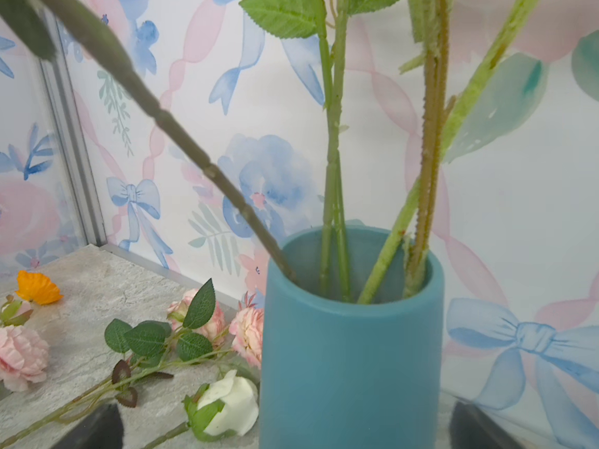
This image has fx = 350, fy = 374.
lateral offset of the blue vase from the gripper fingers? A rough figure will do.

About 2 cm to the right, I think.

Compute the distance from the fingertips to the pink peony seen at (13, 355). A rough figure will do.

37 cm in a straight line.

